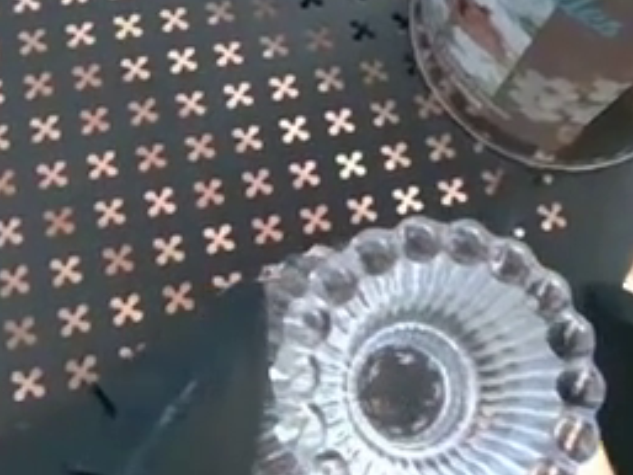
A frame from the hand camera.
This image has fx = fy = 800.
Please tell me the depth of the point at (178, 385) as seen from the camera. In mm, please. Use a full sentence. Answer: The point at (178, 385) sits 76 mm from the camera.
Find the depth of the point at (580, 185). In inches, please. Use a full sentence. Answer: From the lens, the point at (580, 185) is about 7.6 in away.
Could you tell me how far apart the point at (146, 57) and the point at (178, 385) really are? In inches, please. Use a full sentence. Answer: Going straight from the point at (146, 57) to the point at (178, 385) covers 5.1 in.
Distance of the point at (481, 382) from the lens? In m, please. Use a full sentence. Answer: The point at (481, 382) has a depth from the camera of 0.104 m.
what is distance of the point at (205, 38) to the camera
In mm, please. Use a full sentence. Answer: The distance between the lens and the point at (205, 38) is 192 mm.
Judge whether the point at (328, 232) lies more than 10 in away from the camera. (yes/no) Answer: No.
